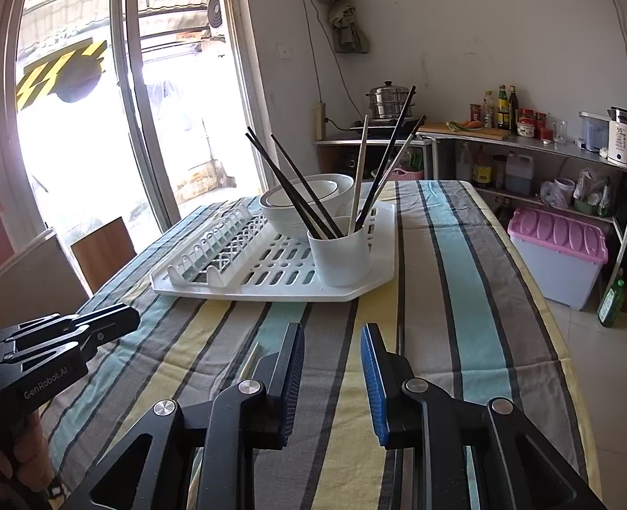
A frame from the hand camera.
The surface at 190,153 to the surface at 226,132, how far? 0.38 m
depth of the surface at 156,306 0.38 m
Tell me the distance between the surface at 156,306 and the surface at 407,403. 0.41 m
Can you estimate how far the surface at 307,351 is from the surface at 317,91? 1.67 m
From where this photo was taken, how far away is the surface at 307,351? 0.27 m
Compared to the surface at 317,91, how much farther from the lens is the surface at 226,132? 0.81 m
